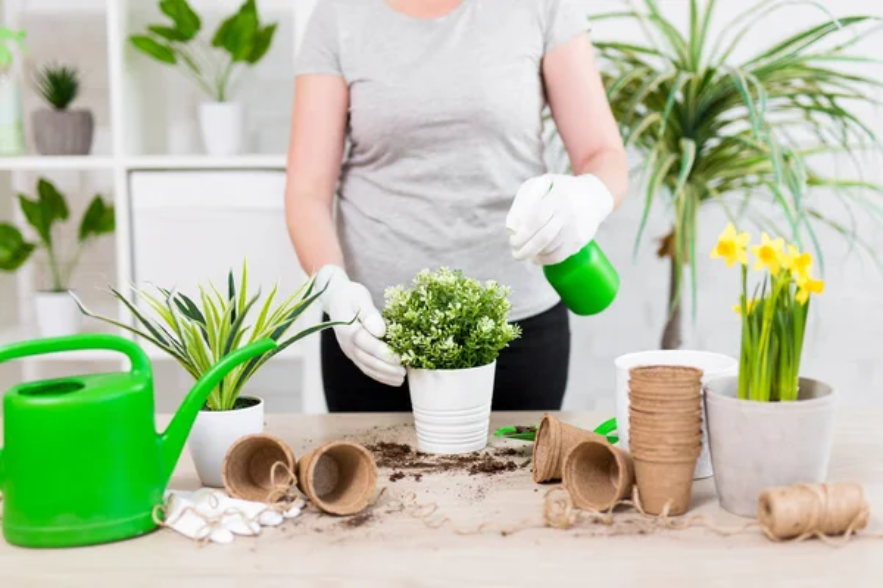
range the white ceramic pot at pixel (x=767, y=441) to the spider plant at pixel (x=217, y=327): 0.65 m
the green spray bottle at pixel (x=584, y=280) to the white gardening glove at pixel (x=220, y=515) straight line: 0.55 m
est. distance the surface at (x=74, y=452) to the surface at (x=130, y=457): 0.06 m
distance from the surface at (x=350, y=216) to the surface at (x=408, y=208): 0.12 m
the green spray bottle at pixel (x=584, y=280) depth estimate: 1.82 m
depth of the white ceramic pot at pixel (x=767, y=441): 1.56 m
